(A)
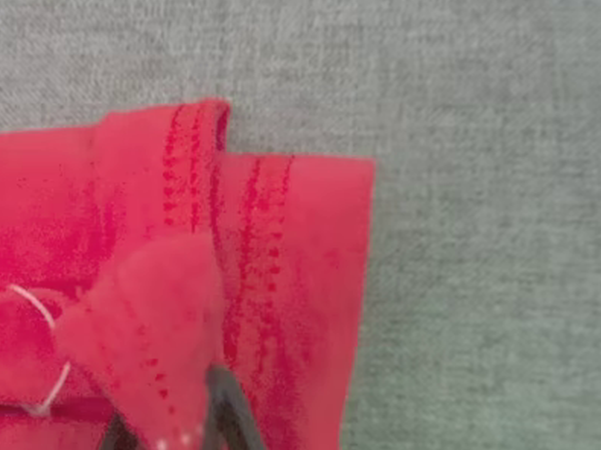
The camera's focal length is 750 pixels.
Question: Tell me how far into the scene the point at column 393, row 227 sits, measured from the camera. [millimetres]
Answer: About 131 millimeters

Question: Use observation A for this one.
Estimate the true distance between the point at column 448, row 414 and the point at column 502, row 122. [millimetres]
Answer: About 52 millimeters

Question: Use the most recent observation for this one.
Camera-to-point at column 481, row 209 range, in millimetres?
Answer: About 133 millimeters

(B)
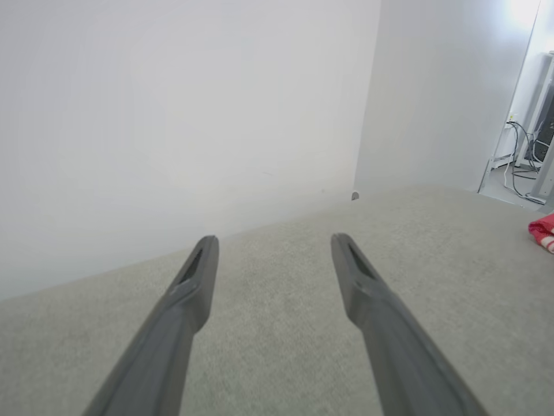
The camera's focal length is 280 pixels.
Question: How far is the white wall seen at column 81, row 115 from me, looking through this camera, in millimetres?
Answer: About 345 millimeters

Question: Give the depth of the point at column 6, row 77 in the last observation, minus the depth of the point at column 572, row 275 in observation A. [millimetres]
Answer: 156 millimeters

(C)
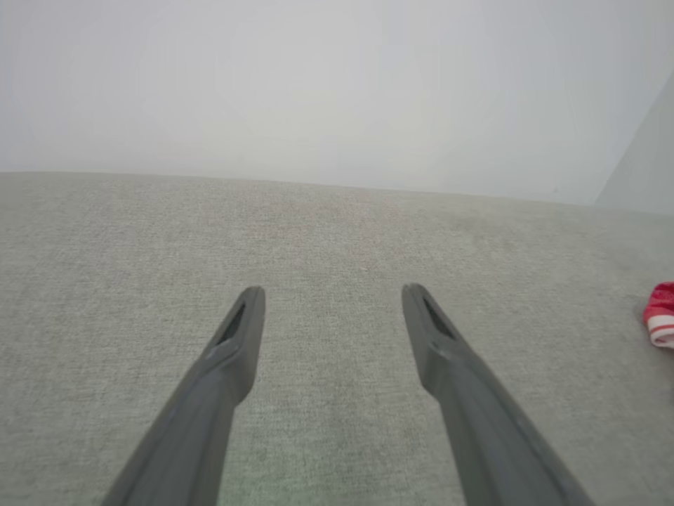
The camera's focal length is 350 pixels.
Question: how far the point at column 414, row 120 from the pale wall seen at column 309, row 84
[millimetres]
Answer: About 169 millimeters

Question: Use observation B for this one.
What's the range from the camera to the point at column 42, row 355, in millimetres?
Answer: About 196 millimeters

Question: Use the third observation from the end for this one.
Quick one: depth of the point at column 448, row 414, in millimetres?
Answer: About 121 millimeters

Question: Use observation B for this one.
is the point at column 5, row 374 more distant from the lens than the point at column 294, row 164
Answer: No

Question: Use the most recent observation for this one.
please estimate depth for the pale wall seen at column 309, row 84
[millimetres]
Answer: About 473 millimeters

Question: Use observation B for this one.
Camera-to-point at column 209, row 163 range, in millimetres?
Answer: About 470 millimeters

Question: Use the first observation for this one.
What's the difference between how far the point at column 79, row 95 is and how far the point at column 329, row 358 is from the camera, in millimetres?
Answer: About 28 millimeters

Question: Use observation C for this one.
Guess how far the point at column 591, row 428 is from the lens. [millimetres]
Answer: About 170 millimeters

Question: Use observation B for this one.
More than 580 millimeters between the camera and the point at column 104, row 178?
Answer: No

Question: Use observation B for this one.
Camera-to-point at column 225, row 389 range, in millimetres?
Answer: About 172 millimeters

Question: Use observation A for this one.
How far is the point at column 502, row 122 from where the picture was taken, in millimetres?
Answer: About 139 millimeters

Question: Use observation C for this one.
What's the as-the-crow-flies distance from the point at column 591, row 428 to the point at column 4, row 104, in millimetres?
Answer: About 667 millimeters

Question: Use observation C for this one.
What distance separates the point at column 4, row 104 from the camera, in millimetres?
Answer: About 419 millimeters

